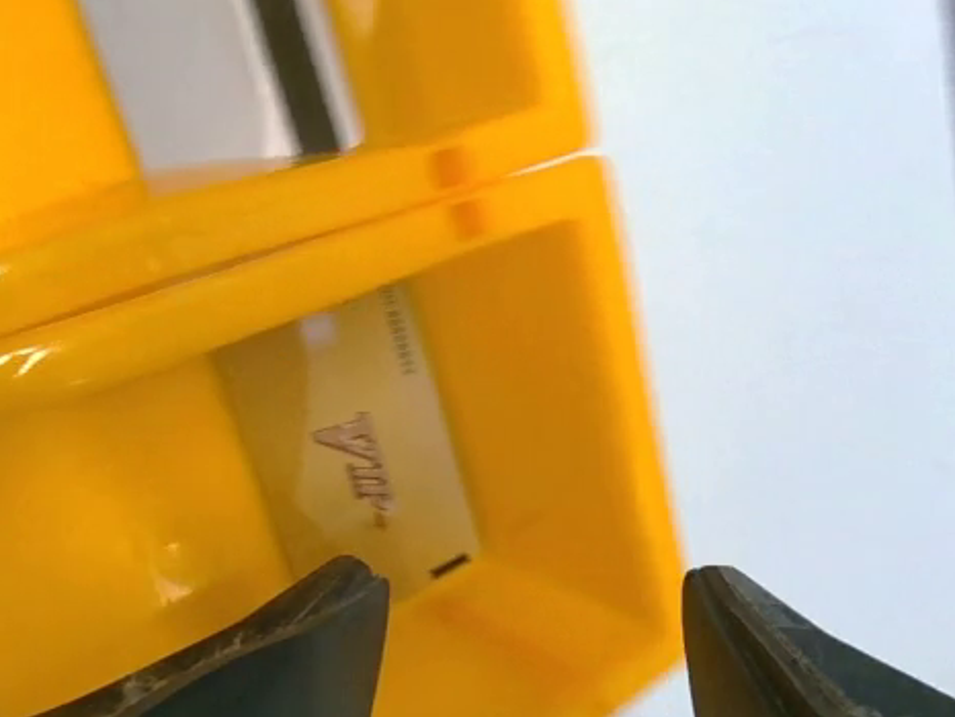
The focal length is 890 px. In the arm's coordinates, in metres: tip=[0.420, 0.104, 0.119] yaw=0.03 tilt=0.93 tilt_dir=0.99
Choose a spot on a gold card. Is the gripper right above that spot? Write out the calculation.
Gold card: at (333, 394)
Where the gripper would land: (294, 491)
Offset right in the picture ~ 0.012 m
Offset up in the picture ~ 0.025 m
Picture right, in the arm's axes = (cos(yaw), sin(yaw)) = (cos(0.03), sin(0.03)) = (1.000, 0.030)
Picture up, in the arm's axes = (-sin(yaw), cos(yaw)) = (-0.030, 1.000)
Move = offset right * picture right + offset up * picture up = 0.012 * (1.000, 0.030) + 0.025 * (-0.030, 1.000) = (0.011, 0.025) m
Goal = tip + move = (0.420, 0.104) + (0.011, 0.025) = (0.431, 0.129) m
Distance to move = sqrt(0.011**2 + 0.025**2) = 0.027 m
Lined up (within 0.02 m)? 0.027 >= 0.02, so no
